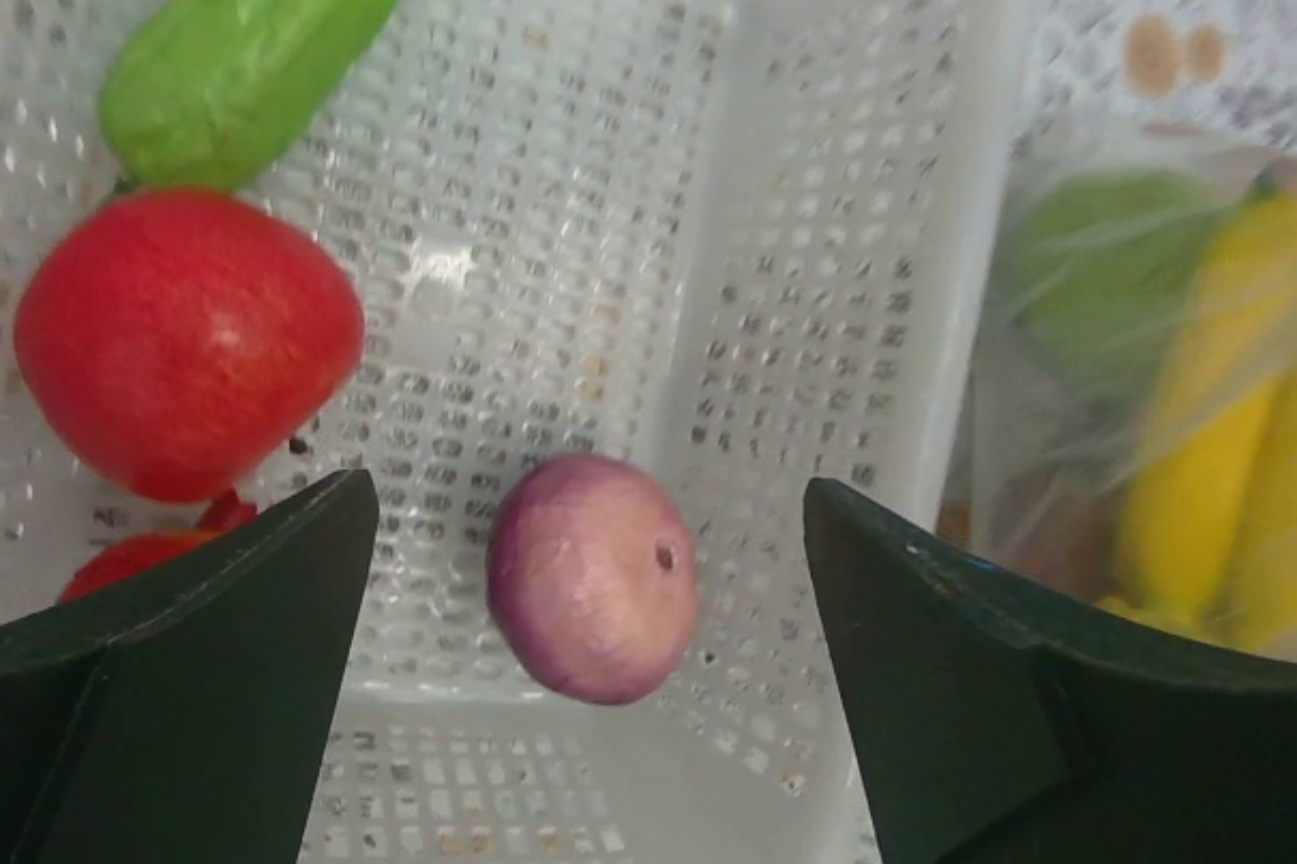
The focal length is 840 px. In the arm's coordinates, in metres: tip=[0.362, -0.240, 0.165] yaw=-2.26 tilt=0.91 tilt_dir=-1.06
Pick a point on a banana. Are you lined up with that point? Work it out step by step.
Banana: pixel (1184, 502)
Spot straight below the gripper: (414, 427)
Offset right in the picture: about 0.232 m
Offset up in the picture: about -0.025 m
Picture right, in the arm's axes = (cos(yaw), sin(yaw)) = (cos(-2.26), sin(-2.26)) = (-0.636, -0.772)
Picture up, in the arm's axes = (-sin(yaw), cos(yaw)) = (0.772, -0.636)
Move = offset right * picture right + offset up * picture up = 0.232 * (-0.636, -0.772) + (-0.025) * (0.772, -0.636) = (-0.167, -0.163) m
Target = tip + move = (0.362, -0.240) + (-0.167, -0.163) = (0.195, -0.403) m
Distance to move = sqrt((-0.167)^2 + (-0.163)^2) = 0.233 m
Lined up (within 0.02 m)? 0.233 >= 0.02, so no
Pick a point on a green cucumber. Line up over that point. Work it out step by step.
Green cucumber: pixel (217, 84)
Spot straight below the gripper: (414, 427)
Offset right in the picture: about -0.059 m
Offset up in the picture: about 0.092 m
Picture right, in the arm's axes = (cos(yaw), sin(yaw)) = (cos(-2.26), sin(-2.26)) = (-0.636, -0.772)
Picture up, in the arm's axes = (-sin(yaw), cos(yaw)) = (0.772, -0.636)
Move = offset right * picture right + offset up * picture up = -0.059 * (-0.636, -0.772) + 0.092 * (0.772, -0.636) = (0.109, -0.013) m
Target = tip + move = (0.362, -0.240) + (0.109, -0.013) = (0.471, -0.253) m
Distance to move = sqrt(0.109^2 + (-0.013)^2) = 0.110 m
Lined up before moving (within 0.02 m)? 0.110 >= 0.02, so no
